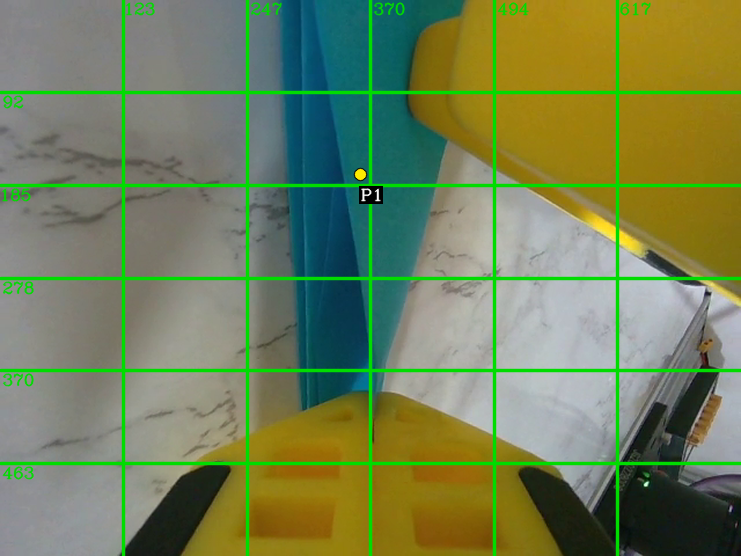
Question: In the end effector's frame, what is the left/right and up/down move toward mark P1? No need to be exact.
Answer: 0 centimetres left, 5 centimetres up.

